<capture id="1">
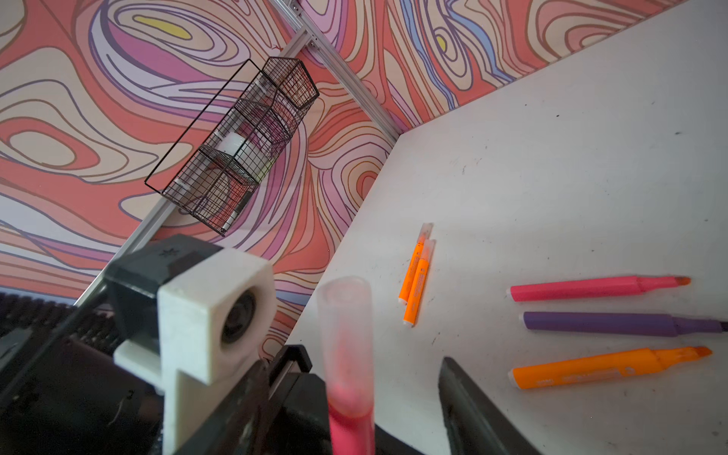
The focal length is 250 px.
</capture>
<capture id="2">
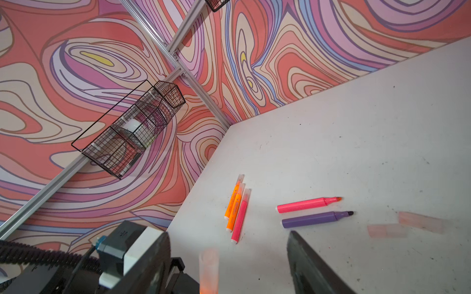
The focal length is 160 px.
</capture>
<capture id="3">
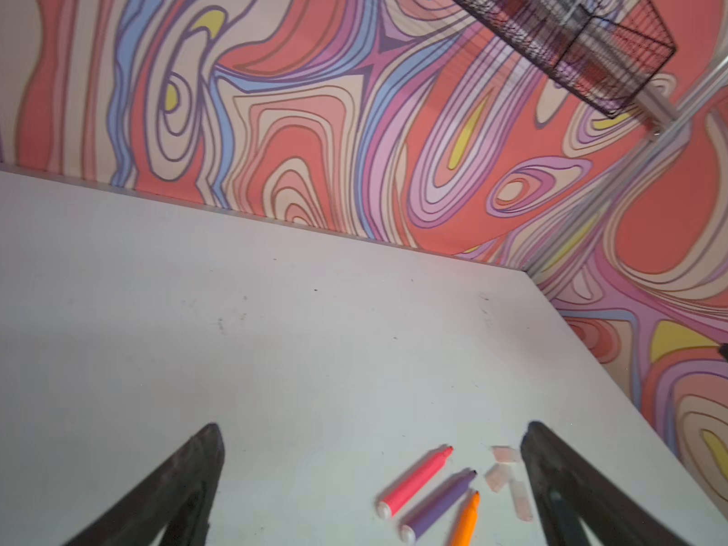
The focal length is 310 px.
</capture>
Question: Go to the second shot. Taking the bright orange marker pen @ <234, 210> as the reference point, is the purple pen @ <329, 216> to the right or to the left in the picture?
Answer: right

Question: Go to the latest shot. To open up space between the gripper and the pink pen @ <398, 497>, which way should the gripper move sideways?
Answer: left

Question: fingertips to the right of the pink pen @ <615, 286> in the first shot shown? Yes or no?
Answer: no

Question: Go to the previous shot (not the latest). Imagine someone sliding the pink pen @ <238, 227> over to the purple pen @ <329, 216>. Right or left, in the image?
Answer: right

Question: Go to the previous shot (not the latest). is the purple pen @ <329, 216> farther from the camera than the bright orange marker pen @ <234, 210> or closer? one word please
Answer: closer

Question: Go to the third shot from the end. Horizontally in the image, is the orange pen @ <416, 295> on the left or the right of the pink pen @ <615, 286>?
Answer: left

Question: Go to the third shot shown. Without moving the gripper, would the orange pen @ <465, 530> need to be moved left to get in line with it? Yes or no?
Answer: yes

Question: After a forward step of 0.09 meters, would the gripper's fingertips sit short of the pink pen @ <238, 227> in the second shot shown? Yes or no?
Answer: yes

